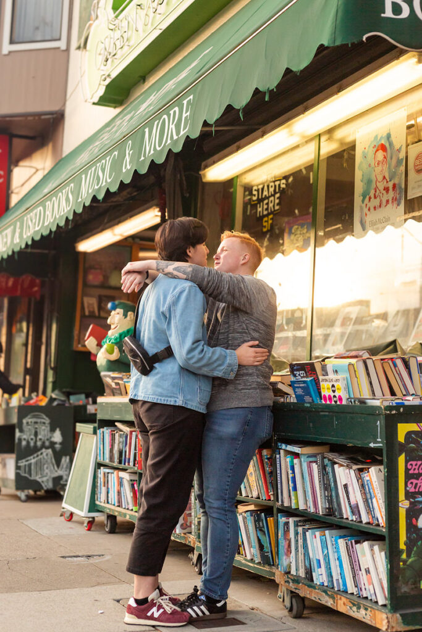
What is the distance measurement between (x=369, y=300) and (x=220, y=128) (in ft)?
7.08

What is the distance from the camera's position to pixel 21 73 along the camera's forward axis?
11.7 meters

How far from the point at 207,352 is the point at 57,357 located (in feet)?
24.5

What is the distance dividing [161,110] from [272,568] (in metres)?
3.15

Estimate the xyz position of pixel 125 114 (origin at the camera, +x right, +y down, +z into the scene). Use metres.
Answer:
(-0.84, -1.99, 7.28)

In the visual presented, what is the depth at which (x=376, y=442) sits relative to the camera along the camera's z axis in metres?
3.34

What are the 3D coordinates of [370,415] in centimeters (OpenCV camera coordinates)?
(73, 45, 339)

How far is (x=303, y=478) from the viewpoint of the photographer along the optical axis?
3834 millimetres

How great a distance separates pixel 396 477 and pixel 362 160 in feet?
9.40

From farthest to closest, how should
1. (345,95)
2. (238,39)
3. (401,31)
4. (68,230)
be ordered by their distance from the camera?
(68,230)
(345,95)
(238,39)
(401,31)

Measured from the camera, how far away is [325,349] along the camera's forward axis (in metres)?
5.66

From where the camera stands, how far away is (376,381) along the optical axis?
3713 mm

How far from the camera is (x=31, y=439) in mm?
8305

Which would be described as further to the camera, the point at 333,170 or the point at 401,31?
the point at 333,170

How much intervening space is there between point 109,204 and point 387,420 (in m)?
6.65

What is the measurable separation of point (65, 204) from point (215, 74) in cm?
294

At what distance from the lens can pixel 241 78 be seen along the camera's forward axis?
13.9 feet

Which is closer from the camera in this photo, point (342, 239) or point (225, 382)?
point (225, 382)

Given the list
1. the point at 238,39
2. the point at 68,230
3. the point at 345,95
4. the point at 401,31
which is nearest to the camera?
the point at 401,31

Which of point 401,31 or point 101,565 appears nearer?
point 401,31

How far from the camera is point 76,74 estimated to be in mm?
10750

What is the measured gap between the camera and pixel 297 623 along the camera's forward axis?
3752 millimetres

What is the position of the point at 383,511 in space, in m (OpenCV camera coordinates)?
(0.77, 0.87, 3.29)
